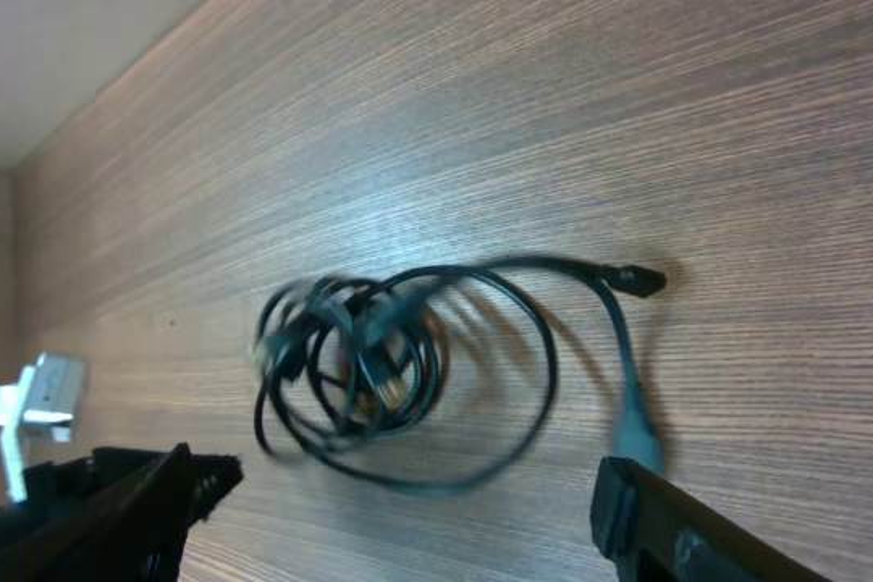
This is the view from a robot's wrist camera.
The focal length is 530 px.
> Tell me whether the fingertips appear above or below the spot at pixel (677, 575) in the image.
above
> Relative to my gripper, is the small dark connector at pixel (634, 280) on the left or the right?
right
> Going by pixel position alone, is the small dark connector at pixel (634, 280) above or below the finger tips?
above
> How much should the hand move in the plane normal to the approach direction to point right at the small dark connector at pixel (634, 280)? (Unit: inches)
right: 4.3, down: 1.1
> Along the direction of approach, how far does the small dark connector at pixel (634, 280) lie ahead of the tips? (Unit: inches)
6.1
